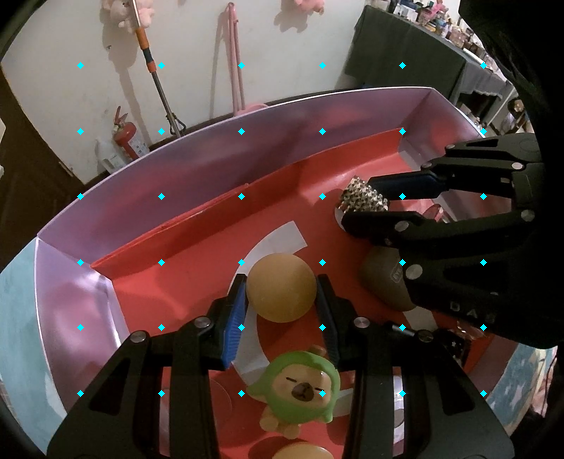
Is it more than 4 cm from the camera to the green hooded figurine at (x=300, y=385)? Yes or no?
yes

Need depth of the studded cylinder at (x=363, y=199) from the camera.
Relative to the camera, the studded cylinder at (x=363, y=199) sits at a depth of 12.8 cm.

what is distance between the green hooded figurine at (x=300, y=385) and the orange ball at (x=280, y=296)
The 3D distance between the green hooded figurine at (x=300, y=385) and the orange ball at (x=280, y=296) comes to 4.7 cm.

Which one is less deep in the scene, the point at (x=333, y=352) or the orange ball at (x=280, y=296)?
From the camera's viewpoint, the closer of the point at (x=333, y=352) and the orange ball at (x=280, y=296) is the point at (x=333, y=352).

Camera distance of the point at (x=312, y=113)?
In this image, the depth of the point at (x=312, y=113) is roughly 11.0 cm.

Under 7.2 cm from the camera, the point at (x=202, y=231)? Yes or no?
no

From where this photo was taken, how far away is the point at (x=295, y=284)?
In this image, the depth of the point at (x=295, y=284) is roughly 11.2 cm.

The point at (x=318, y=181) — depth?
Relative to the camera, the point at (x=318, y=181) sits at a depth of 15.1 cm.

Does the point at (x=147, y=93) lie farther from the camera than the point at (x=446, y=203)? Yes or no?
yes

